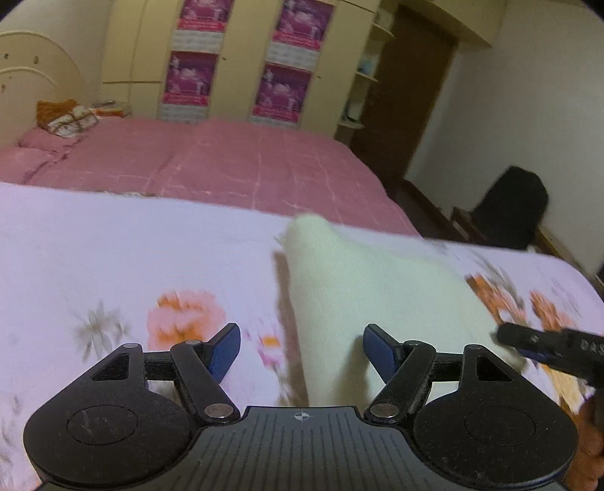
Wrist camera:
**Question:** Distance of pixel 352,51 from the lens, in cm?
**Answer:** Depth: 173.4 cm.

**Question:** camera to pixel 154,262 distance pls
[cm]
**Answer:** 20.1 cm or so.

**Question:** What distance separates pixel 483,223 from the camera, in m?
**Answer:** Somewhere near 2.021 m.

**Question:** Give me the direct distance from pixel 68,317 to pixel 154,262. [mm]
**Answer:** My estimate is 83 mm.

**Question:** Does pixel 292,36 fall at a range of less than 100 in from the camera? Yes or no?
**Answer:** Yes

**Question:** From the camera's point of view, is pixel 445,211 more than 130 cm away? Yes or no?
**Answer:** Yes

